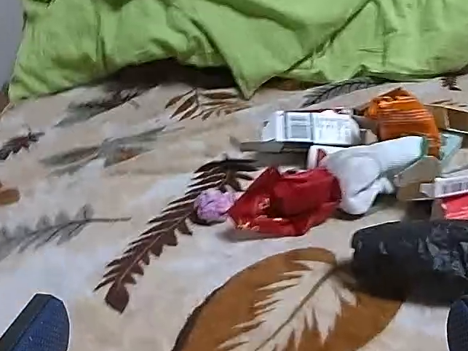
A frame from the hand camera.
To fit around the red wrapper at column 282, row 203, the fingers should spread 4.7 cm.
